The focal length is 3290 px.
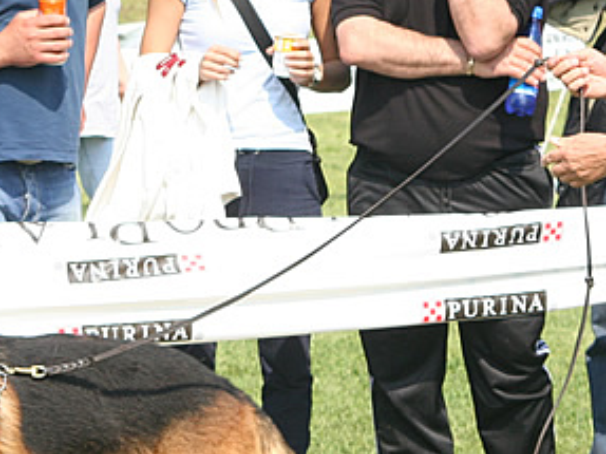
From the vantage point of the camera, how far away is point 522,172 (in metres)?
12.4

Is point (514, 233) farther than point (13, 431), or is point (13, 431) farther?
point (514, 233)

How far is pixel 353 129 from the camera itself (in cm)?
1227

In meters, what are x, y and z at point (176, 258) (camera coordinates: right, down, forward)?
(-0.47, 0.12, 12.19)

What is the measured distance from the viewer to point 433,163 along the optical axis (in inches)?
479

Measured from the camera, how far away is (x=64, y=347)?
425 inches

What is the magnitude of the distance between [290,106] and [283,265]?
3.15 ft

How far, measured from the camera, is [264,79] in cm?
1299

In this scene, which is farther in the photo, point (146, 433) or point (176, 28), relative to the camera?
point (176, 28)

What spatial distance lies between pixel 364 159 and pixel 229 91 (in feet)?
2.43

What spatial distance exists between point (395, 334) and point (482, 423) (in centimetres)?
55

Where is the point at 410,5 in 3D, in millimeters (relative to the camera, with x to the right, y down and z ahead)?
(390, -803, 11930)

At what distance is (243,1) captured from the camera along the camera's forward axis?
12937mm

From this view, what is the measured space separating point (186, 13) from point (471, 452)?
10.9ft

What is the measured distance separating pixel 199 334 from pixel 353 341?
814 cm

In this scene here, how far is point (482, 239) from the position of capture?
40.6 feet

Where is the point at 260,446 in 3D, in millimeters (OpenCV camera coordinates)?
(-137, 711, 10652)

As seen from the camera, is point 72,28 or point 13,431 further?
point 72,28

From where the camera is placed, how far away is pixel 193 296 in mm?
12259

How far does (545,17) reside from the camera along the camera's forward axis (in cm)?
1208

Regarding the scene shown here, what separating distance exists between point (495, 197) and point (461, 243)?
0.23 meters
